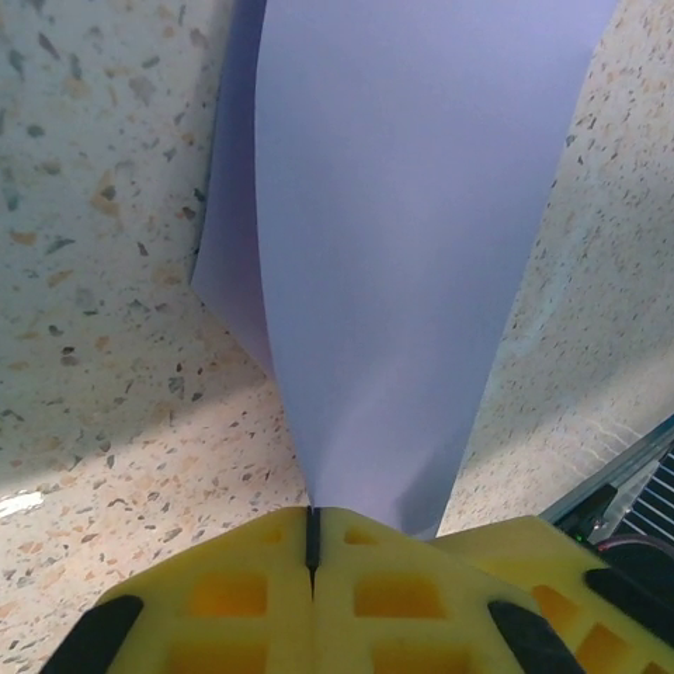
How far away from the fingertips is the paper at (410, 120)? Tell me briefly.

I estimate 7.7cm.

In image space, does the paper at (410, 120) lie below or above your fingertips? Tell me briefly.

In the frame, the paper at (410, 120) is above the fingertips.

